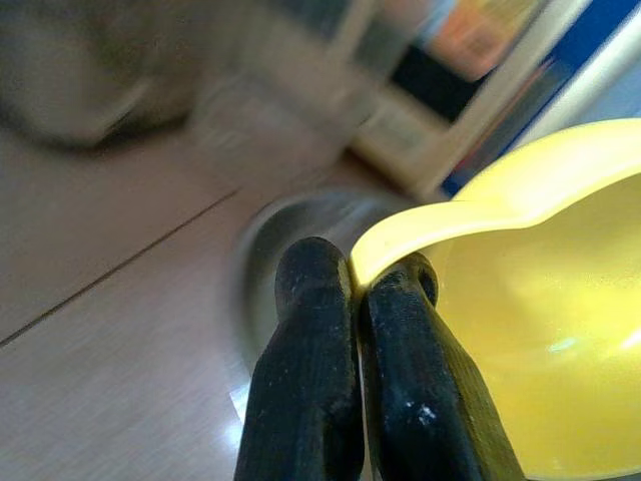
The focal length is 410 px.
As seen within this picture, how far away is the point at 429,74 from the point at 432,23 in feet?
0.083

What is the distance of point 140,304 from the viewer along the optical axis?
0.165 meters

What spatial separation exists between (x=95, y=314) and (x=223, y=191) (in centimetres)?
9.4

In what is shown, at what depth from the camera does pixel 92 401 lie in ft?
0.446

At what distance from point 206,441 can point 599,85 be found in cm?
23.4

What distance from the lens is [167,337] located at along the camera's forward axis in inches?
6.32

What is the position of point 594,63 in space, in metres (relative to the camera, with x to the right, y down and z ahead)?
(0.129, -0.085, 0.192)

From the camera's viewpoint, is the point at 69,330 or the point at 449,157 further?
the point at 449,157

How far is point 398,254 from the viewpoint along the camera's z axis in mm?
82

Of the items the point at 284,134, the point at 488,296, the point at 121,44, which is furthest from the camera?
the point at 284,134

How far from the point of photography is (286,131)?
23.1 cm

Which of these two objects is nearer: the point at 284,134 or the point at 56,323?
the point at 56,323

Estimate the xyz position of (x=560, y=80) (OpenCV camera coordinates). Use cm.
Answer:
(11.8, -8.1, 20.1)

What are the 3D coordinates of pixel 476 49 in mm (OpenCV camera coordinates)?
(79, -100, 209)

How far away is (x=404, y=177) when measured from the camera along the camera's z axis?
0.265 metres

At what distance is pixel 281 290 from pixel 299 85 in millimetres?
196

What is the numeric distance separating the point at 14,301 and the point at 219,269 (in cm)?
7.8

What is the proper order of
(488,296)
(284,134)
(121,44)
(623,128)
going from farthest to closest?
(284,134)
(121,44)
(488,296)
(623,128)

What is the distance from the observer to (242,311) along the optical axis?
180 mm

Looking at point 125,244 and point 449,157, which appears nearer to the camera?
point 125,244

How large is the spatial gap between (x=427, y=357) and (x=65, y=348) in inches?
5.39

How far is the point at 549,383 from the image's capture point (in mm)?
149

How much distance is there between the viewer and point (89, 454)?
4.97 inches
